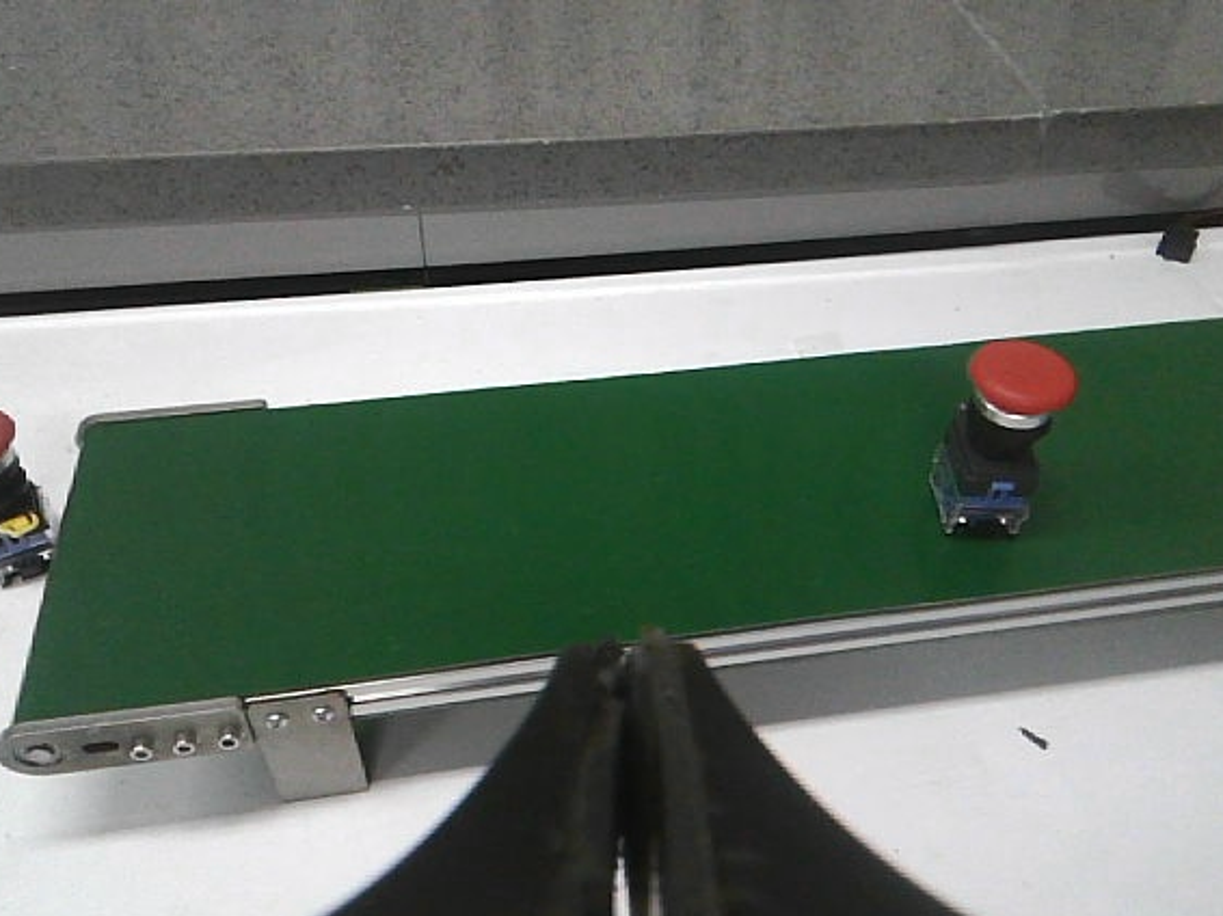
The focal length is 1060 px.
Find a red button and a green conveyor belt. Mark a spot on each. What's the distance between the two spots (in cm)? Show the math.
Red button: pixel (1020, 376), depth ~ 39.8 cm
Green conveyor belt: pixel (251, 551), depth ~ 41.6 cm
Gap across the image ~ 30.0 cm
Depth gap = 41.6 - 39.8 = 1.8 cm
Distance = sqrt(gap across the image**2 + depth gap**2) = sqrt(30.0**2 + 1.8**2) = 30.1 cm
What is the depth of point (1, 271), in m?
0.602
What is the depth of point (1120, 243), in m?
0.705
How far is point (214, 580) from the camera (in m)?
0.405
